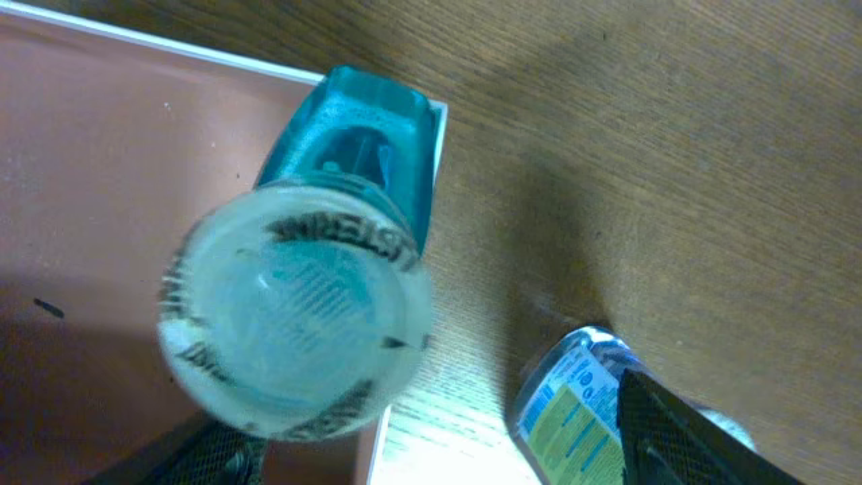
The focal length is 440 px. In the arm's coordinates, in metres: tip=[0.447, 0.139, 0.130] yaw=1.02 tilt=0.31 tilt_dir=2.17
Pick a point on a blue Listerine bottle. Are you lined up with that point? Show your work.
Blue Listerine bottle: at (298, 315)
Where the gripper would land: (394, 270)
Gap right in the picture ≈ -0.019 m
Gap up in the picture ≈ 0.033 m (measured parallel to the ground, though from here the point appears below the landing spot)
Picture right, in the arm's axes = (cos(yaw), sin(yaw)) = (cos(1.02), sin(1.02)) = (0.523, 0.852)
Picture up, in the arm's axes = (-sin(yaw), cos(yaw)) = (-0.852, 0.523)
Move = gap right * picture right + gap up * picture up = -0.019 * (0.523, 0.852) + 0.033 * (-0.852, 0.523) = (-0.038, 0.001) m
New position = tip + move = (0.447, 0.139) + (-0.038, 0.001) = (0.409, 0.140) m
Length of the move = sqrt((-0.038)^2 + 0.001^2) = 0.038 m
Lined up (within 0.02 m)? 0.038 >= 0.02, so no
